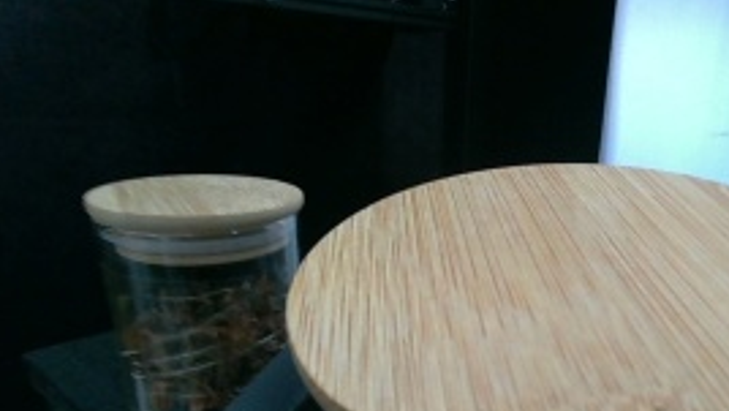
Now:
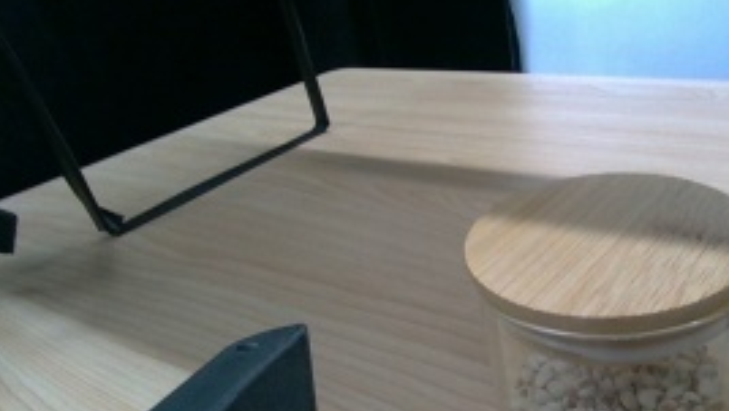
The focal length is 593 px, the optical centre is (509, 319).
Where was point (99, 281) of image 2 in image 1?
out of view
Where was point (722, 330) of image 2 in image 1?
moved
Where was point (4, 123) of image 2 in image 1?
[93, 289]
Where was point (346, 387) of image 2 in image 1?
out of view
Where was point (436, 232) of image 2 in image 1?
out of view
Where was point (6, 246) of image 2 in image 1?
out of view
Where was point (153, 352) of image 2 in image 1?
out of view
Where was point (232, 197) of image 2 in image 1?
out of view
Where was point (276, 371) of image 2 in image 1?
on the gripper
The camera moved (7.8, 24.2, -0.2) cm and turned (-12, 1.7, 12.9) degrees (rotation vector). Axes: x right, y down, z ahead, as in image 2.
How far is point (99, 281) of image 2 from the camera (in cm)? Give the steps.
Match in image 1: out of view, so can't triangulate
Depth ≈ 32.9 cm
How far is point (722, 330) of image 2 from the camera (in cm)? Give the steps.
Match in image 1: it moved, so can't triangulate
Depth ≈ 12.2 cm
